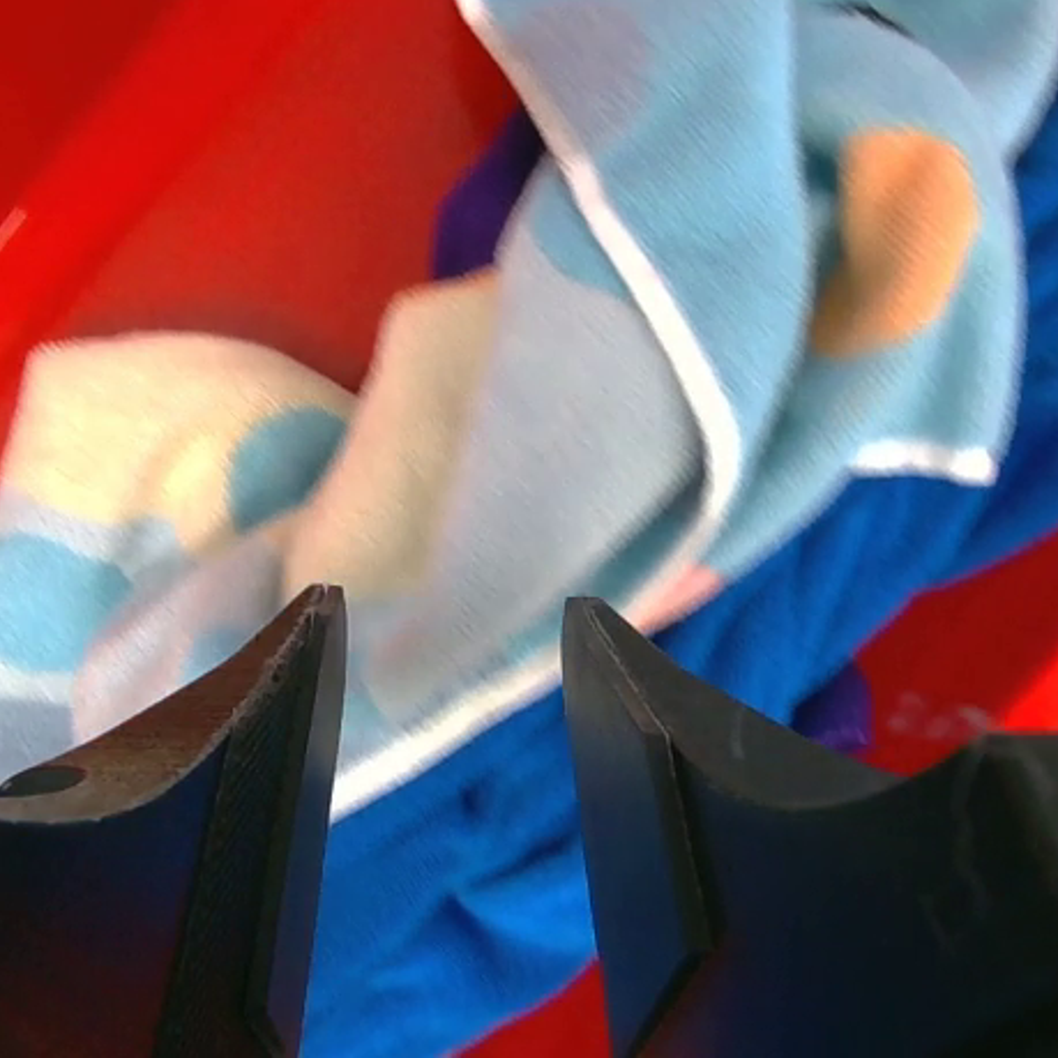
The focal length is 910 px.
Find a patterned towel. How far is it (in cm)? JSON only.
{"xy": [750, 298], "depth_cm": 17.7}
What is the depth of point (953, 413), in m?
0.180
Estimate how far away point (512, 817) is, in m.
0.210
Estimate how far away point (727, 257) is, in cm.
17.8
